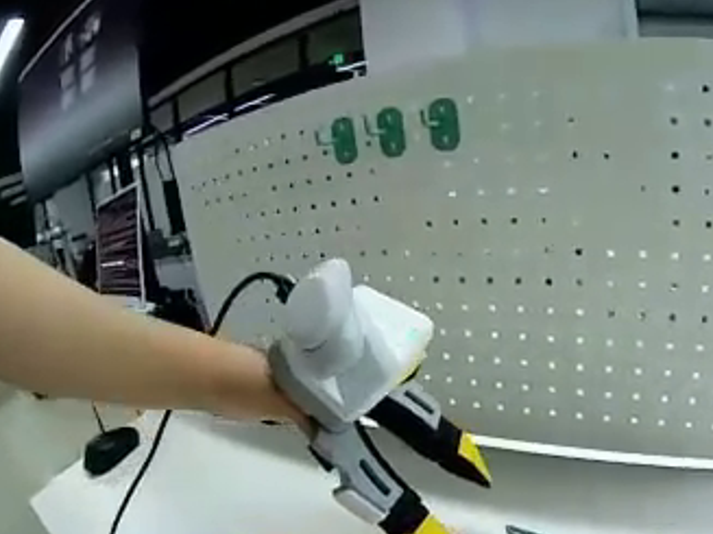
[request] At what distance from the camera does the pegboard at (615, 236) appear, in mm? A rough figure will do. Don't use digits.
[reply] three hundred eight millimetres
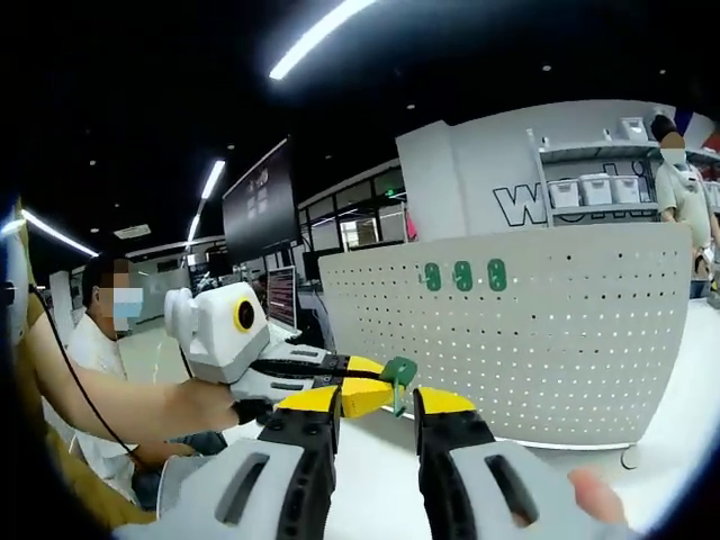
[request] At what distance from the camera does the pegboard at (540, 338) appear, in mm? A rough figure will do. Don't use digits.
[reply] two hundred sixty millimetres
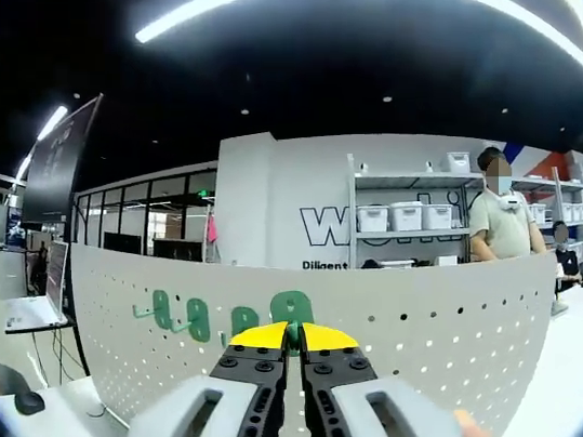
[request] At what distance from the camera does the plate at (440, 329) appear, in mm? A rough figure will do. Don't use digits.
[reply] one hundred thirty-eight millimetres
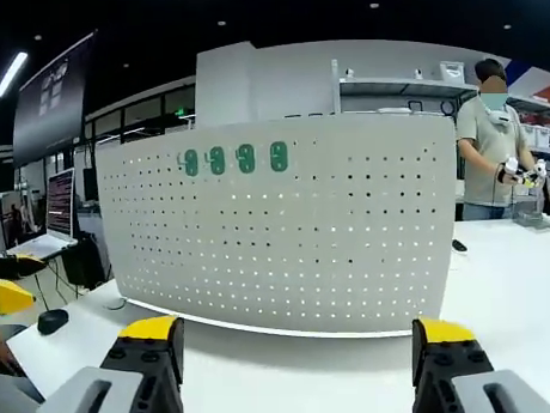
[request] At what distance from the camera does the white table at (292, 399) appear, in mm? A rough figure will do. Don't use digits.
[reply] two hundred seventy millimetres
